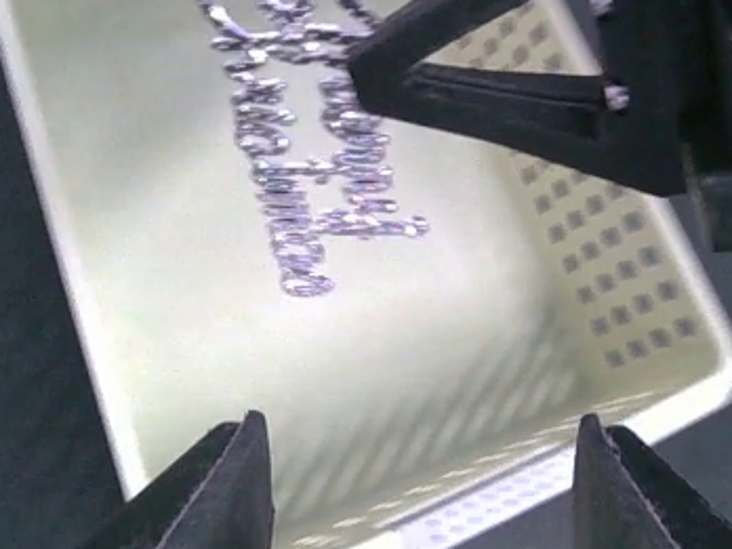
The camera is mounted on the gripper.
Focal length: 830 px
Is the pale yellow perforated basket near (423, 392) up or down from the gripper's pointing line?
Down
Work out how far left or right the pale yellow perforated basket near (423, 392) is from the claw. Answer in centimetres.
Left by 0.2 cm
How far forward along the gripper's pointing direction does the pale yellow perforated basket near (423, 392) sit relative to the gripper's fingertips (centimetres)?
Approx. 19.8 cm
